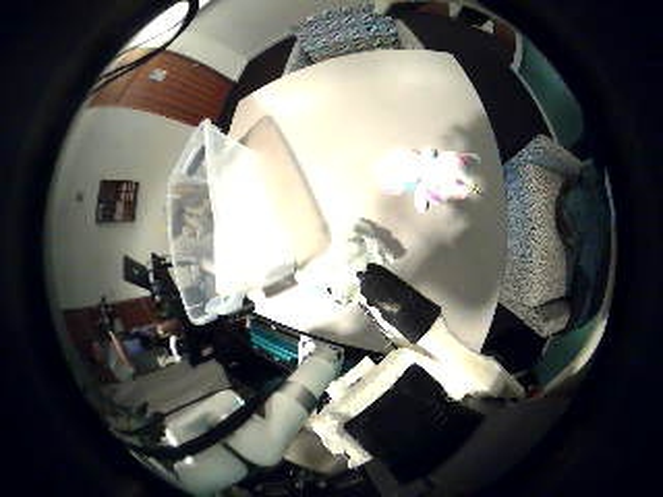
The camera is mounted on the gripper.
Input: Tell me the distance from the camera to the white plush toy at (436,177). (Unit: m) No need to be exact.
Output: about 0.18 m
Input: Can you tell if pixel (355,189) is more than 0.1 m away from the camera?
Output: yes
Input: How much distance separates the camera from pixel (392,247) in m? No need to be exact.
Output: about 0.27 m
